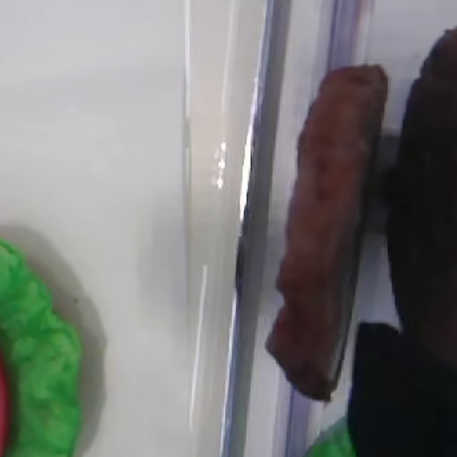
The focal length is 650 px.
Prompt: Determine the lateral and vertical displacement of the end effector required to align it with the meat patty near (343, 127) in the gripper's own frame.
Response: right by 0.045 m, up by 0.036 m

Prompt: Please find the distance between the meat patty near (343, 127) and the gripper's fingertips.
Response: 0.071 m

